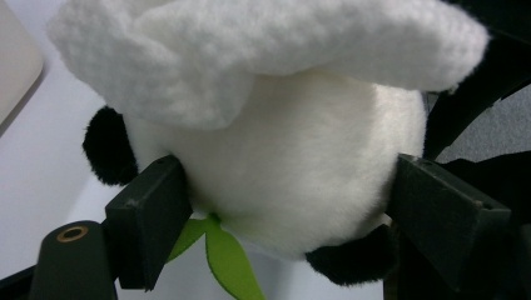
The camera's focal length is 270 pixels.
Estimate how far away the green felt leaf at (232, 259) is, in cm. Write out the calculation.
Physical size ~ 1.2 cm
Edge pixels: (212, 270), (245, 253)
Size in the image = sqrt((245 - 212)**2 + (270 - 253)**2) = 37 px
Depth = focal length * physical size / size in the image = 270 * 1.2 / 37 = 8.8 cm
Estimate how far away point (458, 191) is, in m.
0.06
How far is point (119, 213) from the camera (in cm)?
6.2
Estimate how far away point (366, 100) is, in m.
0.07
